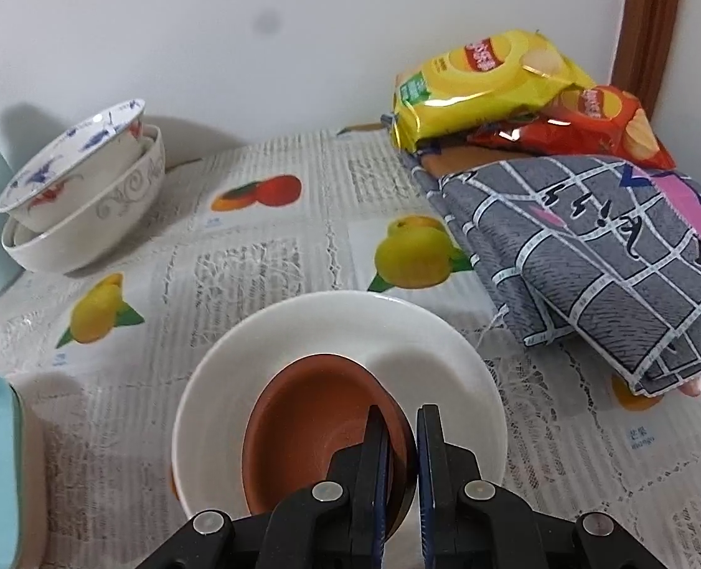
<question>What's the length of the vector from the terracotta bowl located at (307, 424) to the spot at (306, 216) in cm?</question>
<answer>Around 19.7 centimeters</answer>
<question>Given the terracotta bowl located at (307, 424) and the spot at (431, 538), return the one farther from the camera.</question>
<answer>The terracotta bowl located at (307, 424)</answer>
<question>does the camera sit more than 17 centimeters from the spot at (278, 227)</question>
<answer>Yes</answer>
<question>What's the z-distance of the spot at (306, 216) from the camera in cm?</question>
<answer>Around 29.8 centimeters</answer>
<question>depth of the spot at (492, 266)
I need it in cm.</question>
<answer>Around 21.0 centimeters</answer>
